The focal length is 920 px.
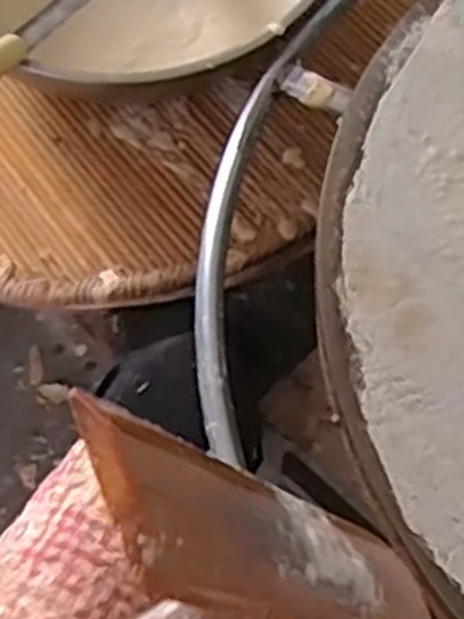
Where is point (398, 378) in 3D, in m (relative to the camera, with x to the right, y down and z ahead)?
(0.090, 0.037, 0.504)

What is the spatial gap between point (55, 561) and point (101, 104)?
0.36 meters

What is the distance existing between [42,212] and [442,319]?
1.092ft

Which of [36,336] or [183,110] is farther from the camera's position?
[36,336]

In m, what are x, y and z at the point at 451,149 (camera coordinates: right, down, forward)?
(0.133, -0.097, 0.552)

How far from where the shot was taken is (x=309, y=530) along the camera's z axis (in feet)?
1.07

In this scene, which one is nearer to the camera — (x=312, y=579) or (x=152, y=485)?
(x=152, y=485)

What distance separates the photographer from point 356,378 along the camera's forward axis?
1.657 ft

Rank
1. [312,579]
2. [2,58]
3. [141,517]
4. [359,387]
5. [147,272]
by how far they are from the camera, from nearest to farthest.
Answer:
[141,517] < [312,579] < [359,387] < [2,58] < [147,272]

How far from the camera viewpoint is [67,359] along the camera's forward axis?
1130mm

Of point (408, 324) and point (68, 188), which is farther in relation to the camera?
point (68, 188)

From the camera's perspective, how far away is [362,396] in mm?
500

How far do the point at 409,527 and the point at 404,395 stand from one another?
0.223 feet

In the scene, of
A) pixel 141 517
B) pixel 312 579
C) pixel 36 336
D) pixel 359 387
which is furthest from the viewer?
pixel 36 336

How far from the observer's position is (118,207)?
2.302ft

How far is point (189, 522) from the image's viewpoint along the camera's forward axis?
0.780 feet

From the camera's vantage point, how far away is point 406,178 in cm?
54.6

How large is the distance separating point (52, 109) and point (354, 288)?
0.33 metres

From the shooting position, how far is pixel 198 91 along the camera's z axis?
0.73 m

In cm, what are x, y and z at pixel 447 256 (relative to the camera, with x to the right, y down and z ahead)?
(12.3, -3.1, 52.8)

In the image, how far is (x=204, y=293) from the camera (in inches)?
22.56

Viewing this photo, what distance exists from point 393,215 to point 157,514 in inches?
13.70
